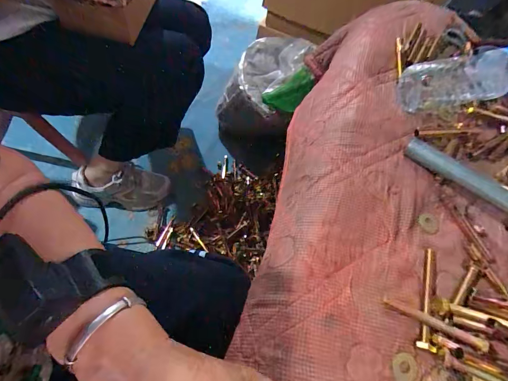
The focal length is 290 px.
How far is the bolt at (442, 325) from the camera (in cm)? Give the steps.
Edges: (384, 300), (489, 348)
Real span ~ 11.2 cm
Apparent span = sqrt((489 - 384)**2 + (348 - 300)**2) = 115 px
Depth = focal length * real span / apparent span = 290 * 11.2 / 115 = 28.2 cm
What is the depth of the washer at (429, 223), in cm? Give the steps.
Edges: (417, 223), (439, 223)
Real span ~ 2.5 cm
Apparent span = 439 - 417 = 22 px
Depth = focal length * real span / apparent span = 290 * 2.5 / 22 = 33.0 cm
